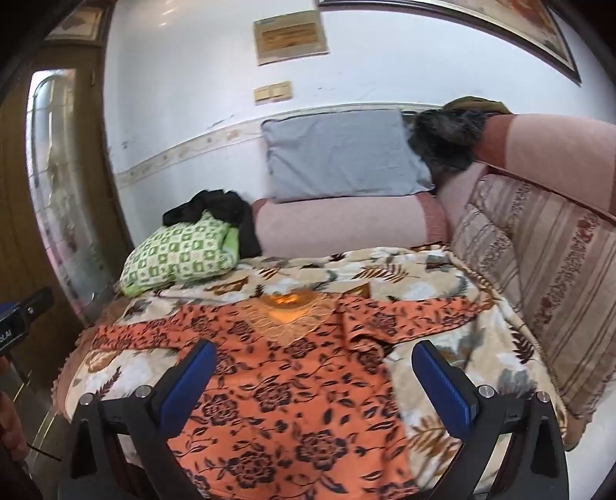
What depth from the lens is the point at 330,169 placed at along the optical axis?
854 millimetres

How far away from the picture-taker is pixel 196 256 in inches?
28.98

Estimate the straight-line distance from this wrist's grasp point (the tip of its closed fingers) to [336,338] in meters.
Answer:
0.388

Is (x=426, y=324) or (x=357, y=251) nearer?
(x=426, y=324)

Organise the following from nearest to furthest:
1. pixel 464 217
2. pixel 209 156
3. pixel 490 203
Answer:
pixel 490 203
pixel 464 217
pixel 209 156

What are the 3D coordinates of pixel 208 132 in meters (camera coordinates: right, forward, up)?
(-0.511, 0.930, 0.672)

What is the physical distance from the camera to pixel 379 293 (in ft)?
2.063

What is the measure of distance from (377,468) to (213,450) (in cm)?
25.5

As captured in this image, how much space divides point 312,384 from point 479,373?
1.031 feet

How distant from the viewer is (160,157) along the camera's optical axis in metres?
0.991

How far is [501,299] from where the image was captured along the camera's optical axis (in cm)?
45.6

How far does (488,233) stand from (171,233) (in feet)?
3.550

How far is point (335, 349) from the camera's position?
0.467m

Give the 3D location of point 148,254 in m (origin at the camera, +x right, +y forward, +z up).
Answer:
(-0.601, 0.718, 0.060)

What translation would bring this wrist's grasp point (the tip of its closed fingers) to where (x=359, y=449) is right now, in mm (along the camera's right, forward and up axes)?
(67, 141, -225)

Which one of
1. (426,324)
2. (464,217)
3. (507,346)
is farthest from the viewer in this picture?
(464,217)

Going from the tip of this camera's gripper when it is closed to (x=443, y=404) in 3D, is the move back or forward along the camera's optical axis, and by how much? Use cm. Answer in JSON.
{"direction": "back", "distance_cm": 5.6}

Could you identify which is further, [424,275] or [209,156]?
[209,156]

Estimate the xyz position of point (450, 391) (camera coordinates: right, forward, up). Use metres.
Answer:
(0.052, 0.070, -0.046)

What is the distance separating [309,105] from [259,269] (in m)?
0.737

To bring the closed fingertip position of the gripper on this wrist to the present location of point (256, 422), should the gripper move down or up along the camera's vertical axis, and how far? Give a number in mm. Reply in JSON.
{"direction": "down", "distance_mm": 216}

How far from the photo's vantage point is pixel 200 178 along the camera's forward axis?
3.420 ft

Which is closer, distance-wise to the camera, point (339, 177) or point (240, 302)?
point (240, 302)

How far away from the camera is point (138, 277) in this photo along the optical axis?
0.705 m

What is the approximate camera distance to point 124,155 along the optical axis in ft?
3.199

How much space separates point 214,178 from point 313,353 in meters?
0.980
